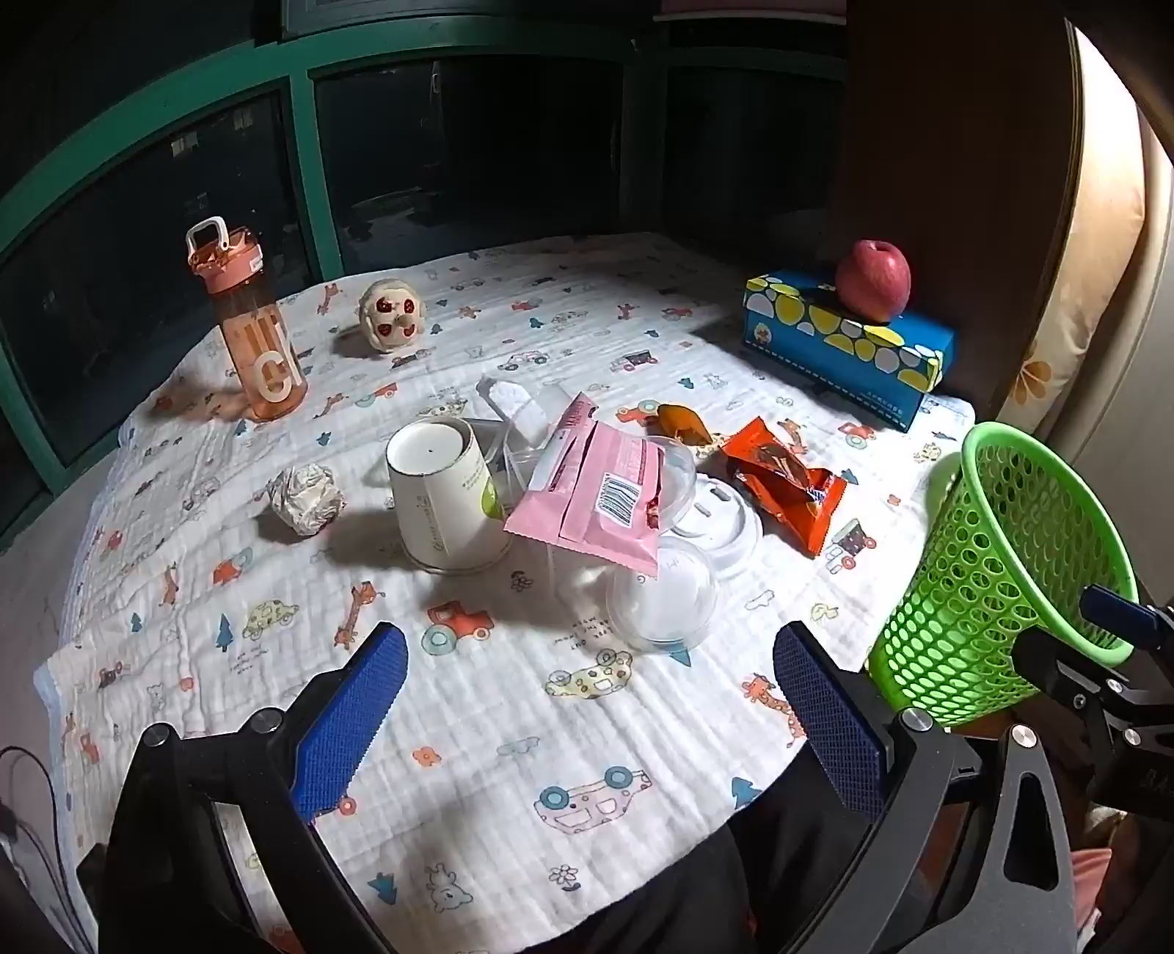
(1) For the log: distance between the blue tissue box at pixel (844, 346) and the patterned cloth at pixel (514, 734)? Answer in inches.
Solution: 17.2 inches
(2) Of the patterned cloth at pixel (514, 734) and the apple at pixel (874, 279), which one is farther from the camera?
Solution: the apple
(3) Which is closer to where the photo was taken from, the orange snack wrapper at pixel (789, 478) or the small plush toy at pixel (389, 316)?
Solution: the orange snack wrapper
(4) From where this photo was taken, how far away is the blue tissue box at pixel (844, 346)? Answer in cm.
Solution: 37.9 centimetres
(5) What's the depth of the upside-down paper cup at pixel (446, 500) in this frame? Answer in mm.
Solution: 244 millimetres
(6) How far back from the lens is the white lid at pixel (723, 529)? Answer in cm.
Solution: 28.5 centimetres
